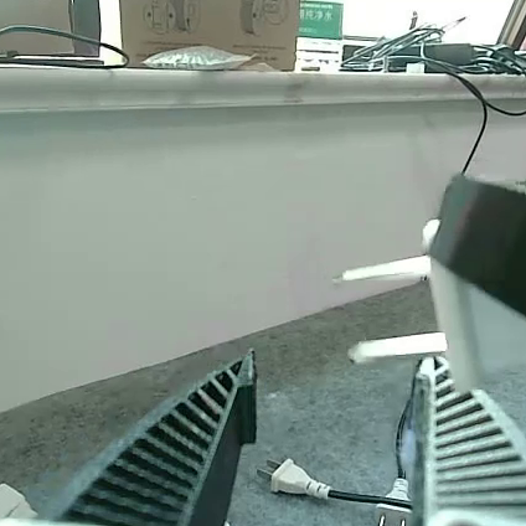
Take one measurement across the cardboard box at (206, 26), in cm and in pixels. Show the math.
Actual size: about 16.1 cm
Edge pixels: (122, 26), (297, 26)
Apparent size = 297 - 122 = 175 px
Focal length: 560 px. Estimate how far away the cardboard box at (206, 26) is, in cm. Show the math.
Distance from the camera = focal length * actual size / apparent size = 560 * 16.1 / 175 = 51.5 cm
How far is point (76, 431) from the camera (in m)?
0.502
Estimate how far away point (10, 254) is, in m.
0.459
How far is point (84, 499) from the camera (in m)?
0.090
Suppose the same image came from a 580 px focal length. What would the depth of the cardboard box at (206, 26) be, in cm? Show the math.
Distance from the camera = focal length * actual size / apparent size = 580 * 16.1 / 175 = 53.4 cm
